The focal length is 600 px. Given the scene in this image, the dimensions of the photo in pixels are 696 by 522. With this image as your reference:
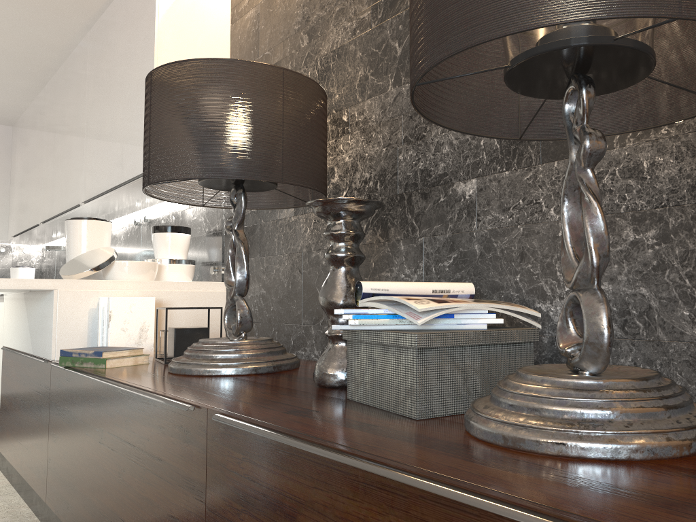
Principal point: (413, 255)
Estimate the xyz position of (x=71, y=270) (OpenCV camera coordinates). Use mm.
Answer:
(-1428, 66, 2492)

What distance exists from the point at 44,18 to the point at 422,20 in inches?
130

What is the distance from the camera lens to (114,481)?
1663 millimetres

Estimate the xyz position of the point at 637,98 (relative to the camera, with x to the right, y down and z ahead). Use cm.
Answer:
(48, -33, 128)

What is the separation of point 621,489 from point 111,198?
3.21 m

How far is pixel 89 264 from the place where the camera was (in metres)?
2.51

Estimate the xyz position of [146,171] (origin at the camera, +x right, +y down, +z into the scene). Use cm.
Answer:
(-82, -26, 183)

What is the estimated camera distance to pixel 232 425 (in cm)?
111

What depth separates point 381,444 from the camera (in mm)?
910

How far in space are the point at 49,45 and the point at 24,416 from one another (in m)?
2.34

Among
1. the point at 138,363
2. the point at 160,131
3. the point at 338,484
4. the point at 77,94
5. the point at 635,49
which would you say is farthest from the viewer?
the point at 77,94

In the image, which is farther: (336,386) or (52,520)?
(52,520)

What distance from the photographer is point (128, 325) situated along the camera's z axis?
238cm

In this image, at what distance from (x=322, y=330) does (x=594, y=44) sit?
5.00 feet

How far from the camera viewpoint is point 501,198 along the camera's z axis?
1587 mm

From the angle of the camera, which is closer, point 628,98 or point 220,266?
point 628,98

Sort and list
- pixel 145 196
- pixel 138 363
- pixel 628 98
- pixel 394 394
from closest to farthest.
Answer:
1. pixel 394 394
2. pixel 628 98
3. pixel 138 363
4. pixel 145 196

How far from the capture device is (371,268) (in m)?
1.99

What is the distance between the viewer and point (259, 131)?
5.81ft

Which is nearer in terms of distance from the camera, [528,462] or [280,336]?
[528,462]

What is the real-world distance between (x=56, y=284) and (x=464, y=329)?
6.13 ft

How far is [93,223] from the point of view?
2.68 metres

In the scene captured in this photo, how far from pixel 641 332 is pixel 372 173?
106cm
